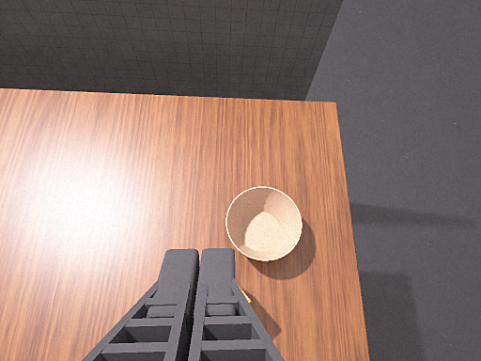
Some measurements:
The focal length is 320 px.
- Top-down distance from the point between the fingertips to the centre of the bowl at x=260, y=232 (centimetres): 11.7
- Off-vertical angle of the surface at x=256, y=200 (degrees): 25
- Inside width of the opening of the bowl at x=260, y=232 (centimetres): 9.6
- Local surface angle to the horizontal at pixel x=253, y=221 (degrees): 0
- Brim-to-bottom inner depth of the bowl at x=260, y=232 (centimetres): 4.6
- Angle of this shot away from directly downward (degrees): 23
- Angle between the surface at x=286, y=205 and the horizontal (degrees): 71
